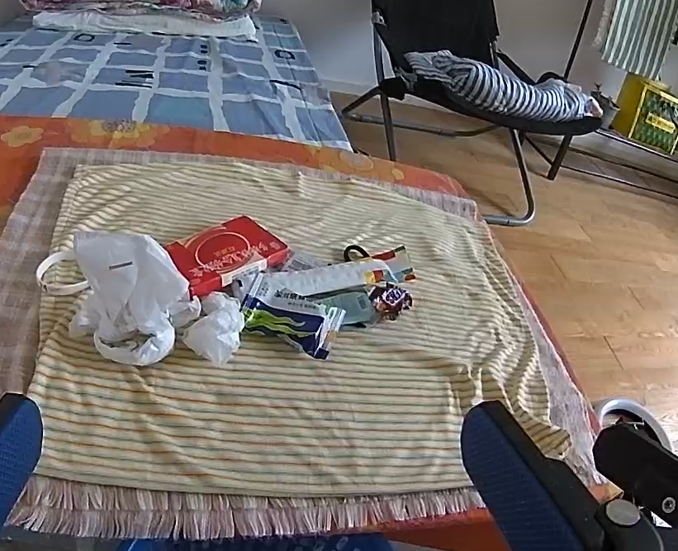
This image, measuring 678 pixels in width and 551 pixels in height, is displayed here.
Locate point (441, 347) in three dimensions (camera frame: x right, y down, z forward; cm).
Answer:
(11.2, 7.7, 54.2)

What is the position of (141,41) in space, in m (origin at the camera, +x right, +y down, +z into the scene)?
(-0.524, -0.649, 1.222)

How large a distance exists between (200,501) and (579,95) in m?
1.420

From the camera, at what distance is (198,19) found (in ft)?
4.385

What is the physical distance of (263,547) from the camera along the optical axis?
51.5 centimetres

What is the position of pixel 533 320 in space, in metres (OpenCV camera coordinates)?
(0.260, 0.061, 0.643)

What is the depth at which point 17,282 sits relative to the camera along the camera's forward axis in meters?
0.437

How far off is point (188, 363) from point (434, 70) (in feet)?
3.679

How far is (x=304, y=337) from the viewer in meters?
0.471

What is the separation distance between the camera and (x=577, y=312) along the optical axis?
4.123 ft

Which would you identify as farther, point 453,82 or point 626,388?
point 453,82

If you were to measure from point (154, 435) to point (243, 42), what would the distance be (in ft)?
4.348

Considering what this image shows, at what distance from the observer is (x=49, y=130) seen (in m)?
0.690

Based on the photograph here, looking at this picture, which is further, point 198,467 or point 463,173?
point 463,173

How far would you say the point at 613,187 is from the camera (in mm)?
2119

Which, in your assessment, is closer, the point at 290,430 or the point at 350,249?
the point at 290,430

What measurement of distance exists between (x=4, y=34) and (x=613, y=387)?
6.148 feet

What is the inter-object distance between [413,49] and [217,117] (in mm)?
927

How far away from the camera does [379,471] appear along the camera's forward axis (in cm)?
40.3

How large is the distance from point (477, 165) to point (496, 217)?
40.5 cm

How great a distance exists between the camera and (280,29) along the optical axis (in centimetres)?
161.4

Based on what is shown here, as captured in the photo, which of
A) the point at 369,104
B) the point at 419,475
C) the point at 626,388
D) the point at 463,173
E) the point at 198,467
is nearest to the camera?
the point at 198,467

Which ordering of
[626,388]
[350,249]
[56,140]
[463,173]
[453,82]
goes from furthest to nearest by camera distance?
1. [463,173]
2. [453,82]
3. [626,388]
4. [56,140]
5. [350,249]
